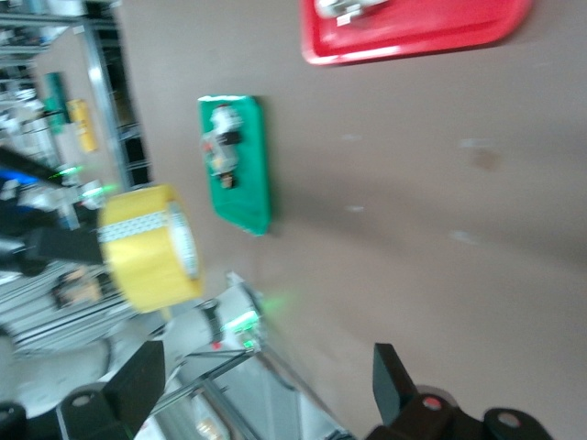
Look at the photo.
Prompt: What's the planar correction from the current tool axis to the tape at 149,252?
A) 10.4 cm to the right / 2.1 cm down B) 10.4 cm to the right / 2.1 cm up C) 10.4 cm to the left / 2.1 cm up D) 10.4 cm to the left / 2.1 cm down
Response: C

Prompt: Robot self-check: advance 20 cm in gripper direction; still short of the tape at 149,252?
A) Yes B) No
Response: B

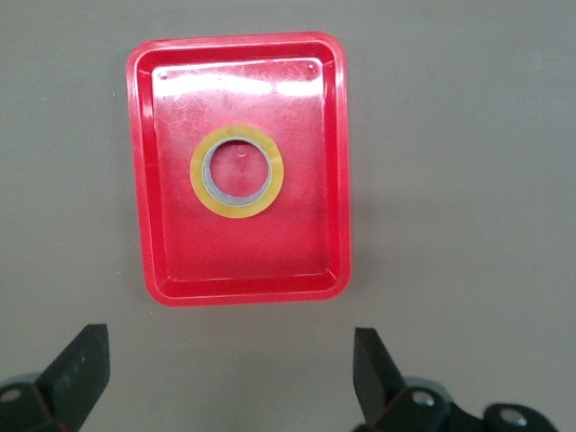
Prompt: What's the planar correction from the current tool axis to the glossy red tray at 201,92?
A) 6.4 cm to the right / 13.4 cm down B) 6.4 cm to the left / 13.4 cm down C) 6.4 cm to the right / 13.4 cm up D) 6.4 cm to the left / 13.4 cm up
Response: D

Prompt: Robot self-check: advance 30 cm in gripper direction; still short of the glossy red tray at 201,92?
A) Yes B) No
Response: A

